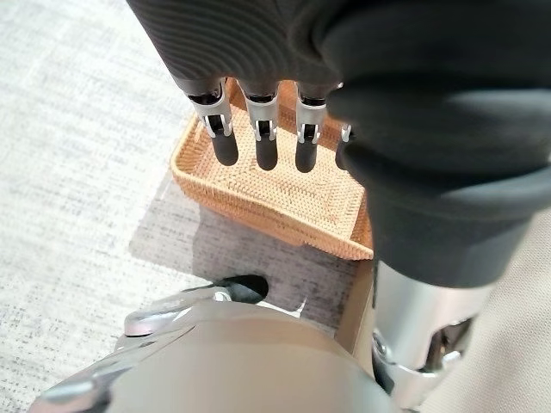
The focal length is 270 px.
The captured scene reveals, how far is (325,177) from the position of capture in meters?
0.556

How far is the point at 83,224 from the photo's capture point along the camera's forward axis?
1.850 ft

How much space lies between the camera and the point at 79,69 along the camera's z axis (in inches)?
24.83

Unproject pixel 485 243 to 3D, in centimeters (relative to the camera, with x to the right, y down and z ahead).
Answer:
(4.2, 0.5, 5.4)

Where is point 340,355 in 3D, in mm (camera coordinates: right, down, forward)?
(21, 48, 96)

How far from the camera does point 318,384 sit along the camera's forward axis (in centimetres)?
7.9

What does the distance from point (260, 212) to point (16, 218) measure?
0.509m

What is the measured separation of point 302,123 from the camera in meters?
0.154

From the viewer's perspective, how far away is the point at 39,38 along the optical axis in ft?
2.055

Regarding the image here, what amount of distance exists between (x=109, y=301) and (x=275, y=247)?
0.361 m

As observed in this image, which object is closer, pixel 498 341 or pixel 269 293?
pixel 498 341

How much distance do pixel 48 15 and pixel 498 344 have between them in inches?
43.59

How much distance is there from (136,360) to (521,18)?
151 millimetres

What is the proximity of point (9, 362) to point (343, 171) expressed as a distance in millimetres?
743

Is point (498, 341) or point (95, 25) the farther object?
point (95, 25)

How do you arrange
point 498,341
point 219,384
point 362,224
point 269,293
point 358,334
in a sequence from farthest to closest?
1. point 269,293
2. point 362,224
3. point 358,334
4. point 498,341
5. point 219,384

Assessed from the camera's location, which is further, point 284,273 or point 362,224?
point 284,273

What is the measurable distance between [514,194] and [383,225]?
24mm

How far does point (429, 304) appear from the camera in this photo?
0.215 ft

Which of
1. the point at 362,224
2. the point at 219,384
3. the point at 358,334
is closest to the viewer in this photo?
the point at 219,384

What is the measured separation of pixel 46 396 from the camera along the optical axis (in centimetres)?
10.0

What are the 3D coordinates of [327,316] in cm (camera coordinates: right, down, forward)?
(10.8, 22.1, 62.5)

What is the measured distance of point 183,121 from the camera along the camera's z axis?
25.71 inches
